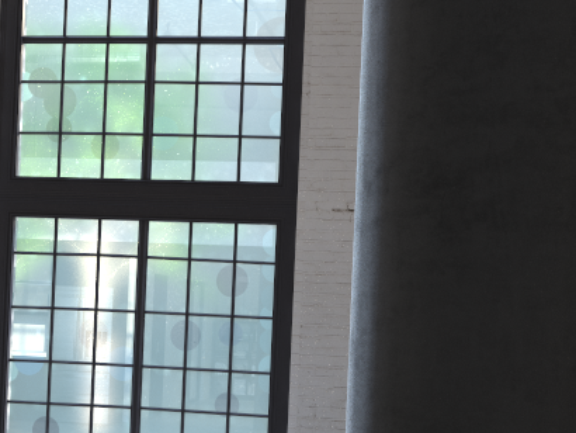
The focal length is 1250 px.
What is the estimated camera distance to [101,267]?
971 centimetres

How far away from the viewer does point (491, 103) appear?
1503 millimetres

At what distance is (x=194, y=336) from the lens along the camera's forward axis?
31.4 ft

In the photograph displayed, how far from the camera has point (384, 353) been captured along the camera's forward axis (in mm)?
1580

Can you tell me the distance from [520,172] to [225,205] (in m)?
8.10

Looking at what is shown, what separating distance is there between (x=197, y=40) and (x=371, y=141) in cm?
822

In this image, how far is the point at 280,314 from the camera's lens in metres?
9.42

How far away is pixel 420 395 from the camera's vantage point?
4.99 feet

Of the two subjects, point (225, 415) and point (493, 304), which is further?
point (225, 415)

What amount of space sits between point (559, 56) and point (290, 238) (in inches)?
315

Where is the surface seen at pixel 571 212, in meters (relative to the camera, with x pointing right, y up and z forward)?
(0.33, 0.00, 1.47)

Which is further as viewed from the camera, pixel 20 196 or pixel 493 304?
pixel 20 196

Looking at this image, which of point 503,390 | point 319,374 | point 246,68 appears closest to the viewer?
point 503,390

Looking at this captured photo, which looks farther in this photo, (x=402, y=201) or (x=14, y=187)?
(x=14, y=187)

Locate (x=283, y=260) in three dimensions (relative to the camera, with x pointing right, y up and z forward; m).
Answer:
(-0.04, -0.34, 9.45)

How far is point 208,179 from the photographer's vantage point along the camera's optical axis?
9648 mm

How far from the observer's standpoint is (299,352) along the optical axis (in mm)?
9117

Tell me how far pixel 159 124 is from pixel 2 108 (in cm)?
128

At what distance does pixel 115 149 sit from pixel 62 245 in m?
0.86

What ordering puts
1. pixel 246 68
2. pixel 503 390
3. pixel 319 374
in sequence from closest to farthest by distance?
pixel 503 390 < pixel 319 374 < pixel 246 68

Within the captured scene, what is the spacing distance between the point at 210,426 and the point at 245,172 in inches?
77.7

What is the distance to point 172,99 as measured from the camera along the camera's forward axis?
9744mm

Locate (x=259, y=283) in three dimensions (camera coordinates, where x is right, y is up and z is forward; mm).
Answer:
(-222, -513, 9531)
